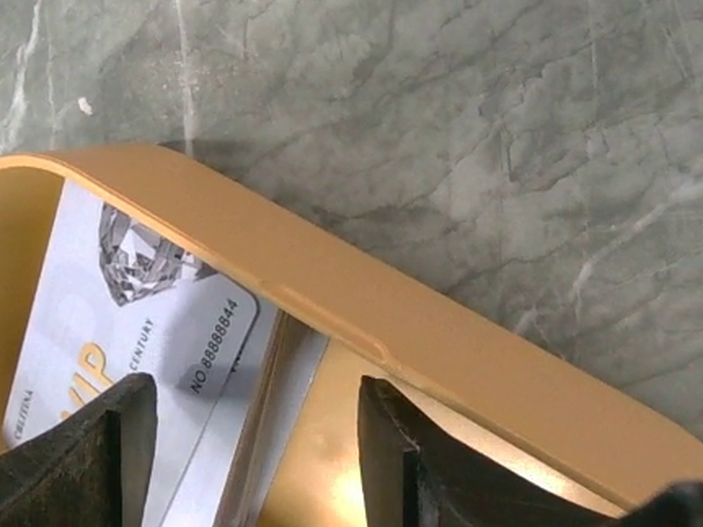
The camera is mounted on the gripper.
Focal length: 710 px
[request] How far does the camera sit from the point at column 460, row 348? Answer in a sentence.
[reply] The camera is separated from the point at column 460, row 348 by 126 mm.
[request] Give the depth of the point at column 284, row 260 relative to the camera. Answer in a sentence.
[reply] The point at column 284, row 260 lies at roughly 132 mm from the camera.
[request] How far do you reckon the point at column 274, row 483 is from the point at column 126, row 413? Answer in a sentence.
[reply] A straight line from the point at column 274, row 483 to the point at column 126, row 413 would be 69 mm long.
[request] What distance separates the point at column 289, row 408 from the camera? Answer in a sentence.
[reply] The distance between the lens and the point at column 289, row 408 is 169 mm.
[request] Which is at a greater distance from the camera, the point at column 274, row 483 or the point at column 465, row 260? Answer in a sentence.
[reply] Checking the point at column 274, row 483 against the point at column 465, row 260, the farther from the camera turns out to be the point at column 274, row 483.
